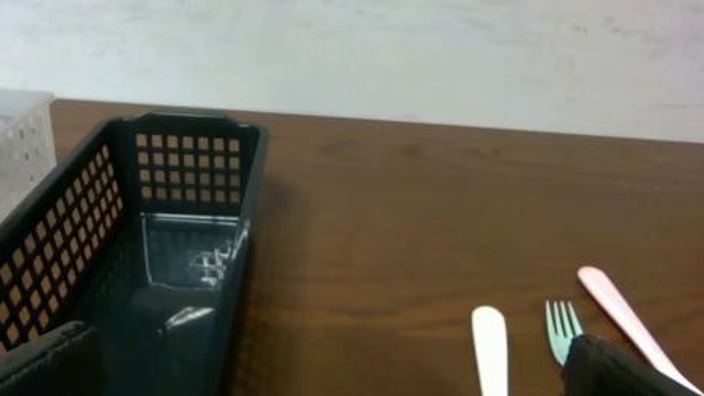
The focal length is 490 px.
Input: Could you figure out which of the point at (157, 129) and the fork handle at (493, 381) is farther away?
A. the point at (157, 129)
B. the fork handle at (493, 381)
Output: A.
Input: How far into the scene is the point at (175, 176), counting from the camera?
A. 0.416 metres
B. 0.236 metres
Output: A.
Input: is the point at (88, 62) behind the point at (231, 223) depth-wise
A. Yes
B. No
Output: A.
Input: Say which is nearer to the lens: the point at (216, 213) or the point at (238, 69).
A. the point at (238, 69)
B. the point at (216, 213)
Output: B.
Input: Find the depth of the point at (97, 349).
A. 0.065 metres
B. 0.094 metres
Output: B.
